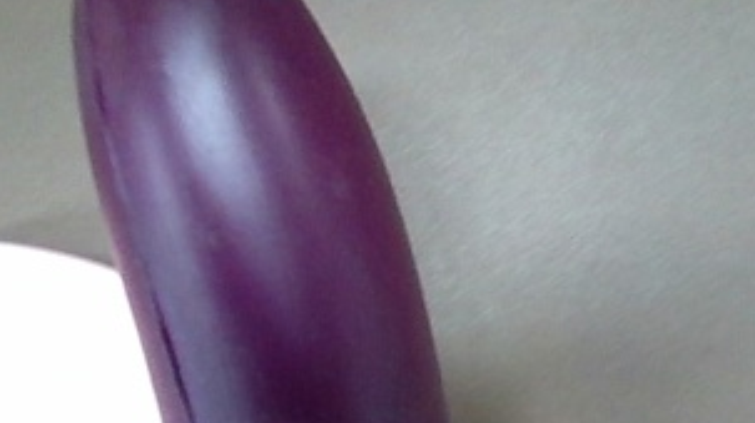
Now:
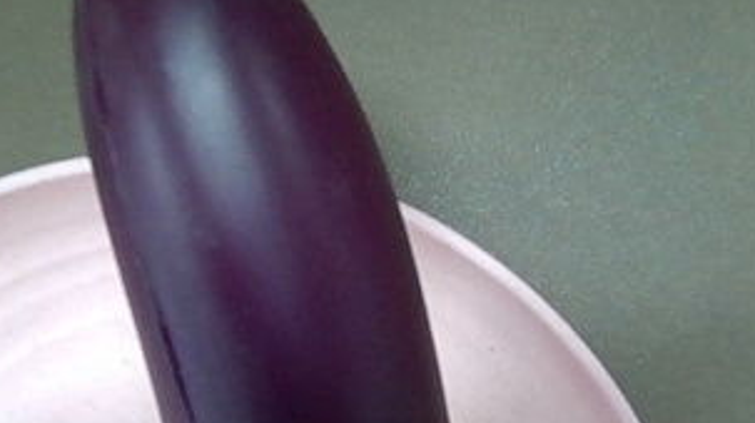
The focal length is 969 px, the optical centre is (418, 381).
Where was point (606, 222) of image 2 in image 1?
hidden
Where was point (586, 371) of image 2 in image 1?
out of view
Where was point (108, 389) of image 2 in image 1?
out of view
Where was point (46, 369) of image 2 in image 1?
out of view
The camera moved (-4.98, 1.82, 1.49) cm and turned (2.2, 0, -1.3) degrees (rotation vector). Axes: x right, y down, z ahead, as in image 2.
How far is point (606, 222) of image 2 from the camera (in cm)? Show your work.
Match in image 1: hidden, so can't triangulate
Depth: about 20.3 cm
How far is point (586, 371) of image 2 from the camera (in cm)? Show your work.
Match in image 1: out of view, so can't triangulate
Depth: about 17.5 cm
